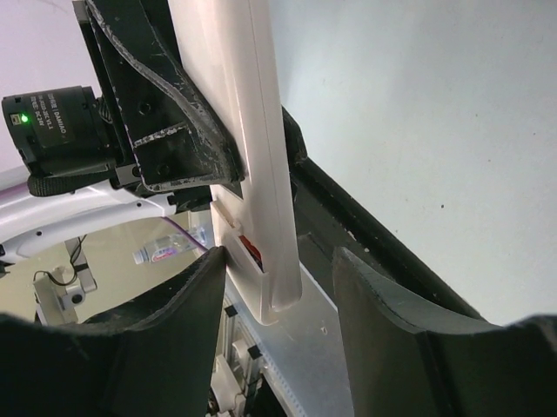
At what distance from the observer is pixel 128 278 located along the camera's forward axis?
3.455 feet

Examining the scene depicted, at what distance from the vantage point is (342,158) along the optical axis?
376mm

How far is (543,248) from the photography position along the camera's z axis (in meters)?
0.23

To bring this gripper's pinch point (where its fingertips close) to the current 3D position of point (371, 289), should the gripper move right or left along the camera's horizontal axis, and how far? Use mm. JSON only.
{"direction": "right", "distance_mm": 25}

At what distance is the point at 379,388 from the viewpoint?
0.07 m

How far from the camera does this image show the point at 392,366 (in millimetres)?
65

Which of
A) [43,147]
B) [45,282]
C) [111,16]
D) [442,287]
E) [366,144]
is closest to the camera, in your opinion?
[111,16]

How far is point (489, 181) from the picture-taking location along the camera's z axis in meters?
0.25

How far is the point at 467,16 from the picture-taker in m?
0.23

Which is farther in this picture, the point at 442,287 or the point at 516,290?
the point at 442,287

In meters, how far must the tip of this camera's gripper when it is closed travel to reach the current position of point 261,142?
0.06

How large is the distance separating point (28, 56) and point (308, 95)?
47.7 centimetres

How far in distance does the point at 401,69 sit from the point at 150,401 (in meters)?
0.29

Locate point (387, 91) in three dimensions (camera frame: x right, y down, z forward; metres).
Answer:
(0.093, -0.106, 0.299)

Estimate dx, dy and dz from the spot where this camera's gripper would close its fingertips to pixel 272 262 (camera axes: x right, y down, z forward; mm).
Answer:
(-2, 2, -25)

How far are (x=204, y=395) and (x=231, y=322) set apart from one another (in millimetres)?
849

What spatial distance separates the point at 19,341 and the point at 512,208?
27.9cm

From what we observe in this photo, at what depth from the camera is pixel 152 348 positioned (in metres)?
0.06

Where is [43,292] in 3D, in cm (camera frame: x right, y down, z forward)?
(-52.6, 18.0, 74.2)

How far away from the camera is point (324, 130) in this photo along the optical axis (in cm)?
38.7

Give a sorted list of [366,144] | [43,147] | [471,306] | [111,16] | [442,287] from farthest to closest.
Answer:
1. [366,144]
2. [442,287]
3. [471,306]
4. [43,147]
5. [111,16]

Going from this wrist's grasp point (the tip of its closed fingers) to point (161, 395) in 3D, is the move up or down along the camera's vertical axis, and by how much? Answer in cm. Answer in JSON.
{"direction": "down", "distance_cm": 2.2}

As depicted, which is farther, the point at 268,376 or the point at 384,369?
the point at 268,376

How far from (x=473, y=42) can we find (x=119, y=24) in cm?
21.9

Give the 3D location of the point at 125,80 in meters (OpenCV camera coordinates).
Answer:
(-0.074, -0.062, 0.159)

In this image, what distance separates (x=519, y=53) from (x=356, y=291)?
20.8cm

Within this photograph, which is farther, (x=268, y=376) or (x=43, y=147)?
(x=268, y=376)
